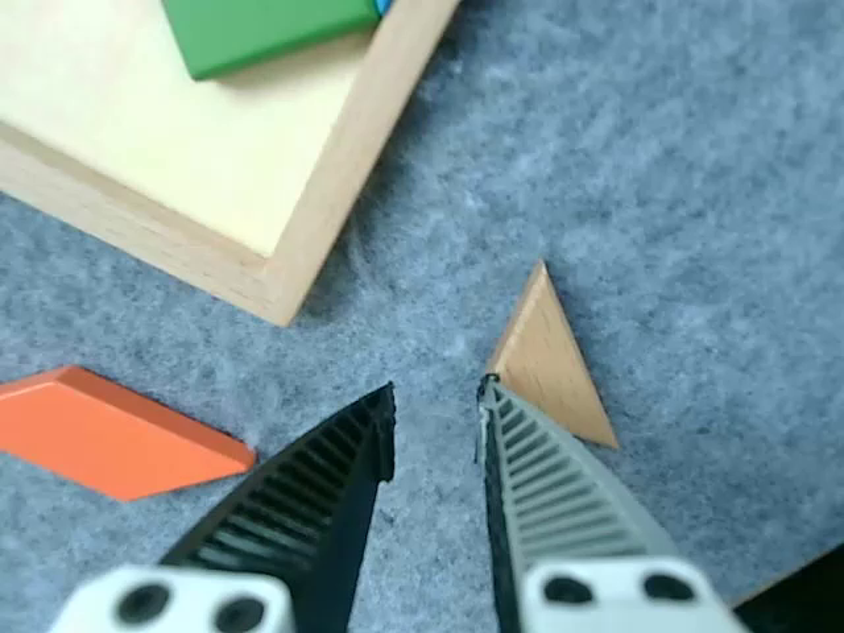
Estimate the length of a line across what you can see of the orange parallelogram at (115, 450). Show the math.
Real span ≈ 2.6 cm
Opposite edges: (99, 491), (139, 394)
Span in the image = sqrt((139 - 99)^2 + (491 - 394)^2) = 105 px
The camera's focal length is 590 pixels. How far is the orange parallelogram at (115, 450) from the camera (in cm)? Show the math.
Depth = focal length * real span / span in the image = 590 * 2.6 / 105 = 14.6 cm
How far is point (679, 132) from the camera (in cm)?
11.6
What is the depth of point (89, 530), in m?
0.160
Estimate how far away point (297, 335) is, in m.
0.136
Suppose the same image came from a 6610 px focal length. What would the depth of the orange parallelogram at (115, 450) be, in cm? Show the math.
Depth = focal length * real span / span in the image = 6610 * 2.6 / 105 = 163.7 cm
